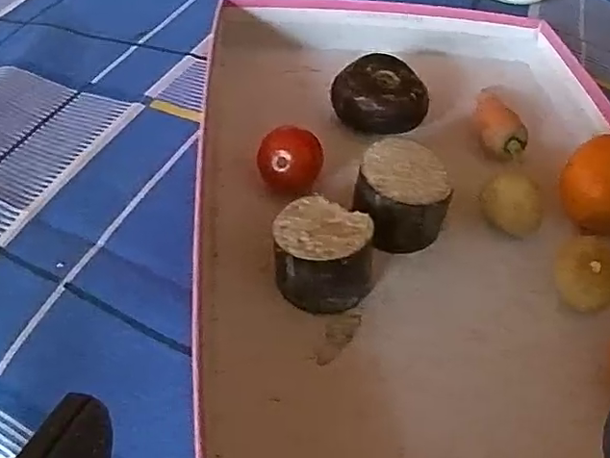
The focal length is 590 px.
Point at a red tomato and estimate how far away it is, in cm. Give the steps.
Position in the image: (289, 158)
Opposite edges: (257, 160), (322, 160)
Size in the image = 322 - 257 = 65 px
True size: about 2.5 cm
Depth = focal length * true size / size in the image = 590 * 2.5 / 65 = 22.7 cm
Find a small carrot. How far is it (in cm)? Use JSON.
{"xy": [502, 132], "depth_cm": 25.4}
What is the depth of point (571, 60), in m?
0.29
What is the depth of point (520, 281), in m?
0.21
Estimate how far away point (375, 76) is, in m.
0.26
